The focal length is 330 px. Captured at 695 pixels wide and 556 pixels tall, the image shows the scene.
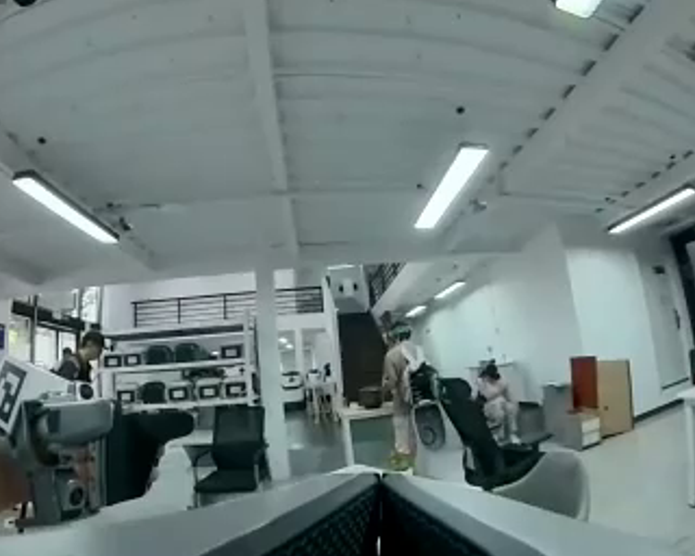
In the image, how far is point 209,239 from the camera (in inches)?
156.74

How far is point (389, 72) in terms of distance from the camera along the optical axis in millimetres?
1892

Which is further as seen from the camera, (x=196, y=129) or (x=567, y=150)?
(x=567, y=150)

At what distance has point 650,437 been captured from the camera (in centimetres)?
248.0

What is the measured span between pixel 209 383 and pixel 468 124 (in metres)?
3.647

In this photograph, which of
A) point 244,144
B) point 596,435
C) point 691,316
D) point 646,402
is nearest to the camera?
point 244,144

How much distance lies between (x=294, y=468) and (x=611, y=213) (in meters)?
5.424

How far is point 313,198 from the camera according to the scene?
3320 millimetres

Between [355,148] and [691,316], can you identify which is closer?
[355,148]

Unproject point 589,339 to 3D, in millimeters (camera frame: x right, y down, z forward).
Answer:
(3012, 722, 3409)

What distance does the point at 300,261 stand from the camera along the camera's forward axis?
14.385 ft

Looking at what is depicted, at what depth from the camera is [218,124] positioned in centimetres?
218.9

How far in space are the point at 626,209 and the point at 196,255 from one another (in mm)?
5695

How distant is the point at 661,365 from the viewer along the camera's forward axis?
342.9cm

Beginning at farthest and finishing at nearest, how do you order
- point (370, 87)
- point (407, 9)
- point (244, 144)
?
point (244, 144)
point (370, 87)
point (407, 9)

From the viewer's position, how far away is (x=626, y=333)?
3.502 m

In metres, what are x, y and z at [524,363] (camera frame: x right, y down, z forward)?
(2.712, 1.290, 4.487)

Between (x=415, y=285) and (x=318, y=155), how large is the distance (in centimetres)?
316.7

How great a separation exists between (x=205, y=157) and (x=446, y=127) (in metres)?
1.888

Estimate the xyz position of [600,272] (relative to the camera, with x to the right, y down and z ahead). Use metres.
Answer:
(3.412, -0.149, 3.725)

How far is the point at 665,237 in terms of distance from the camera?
412.9cm

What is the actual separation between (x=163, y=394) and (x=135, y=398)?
36.9 centimetres

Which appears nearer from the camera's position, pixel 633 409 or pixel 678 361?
pixel 633 409
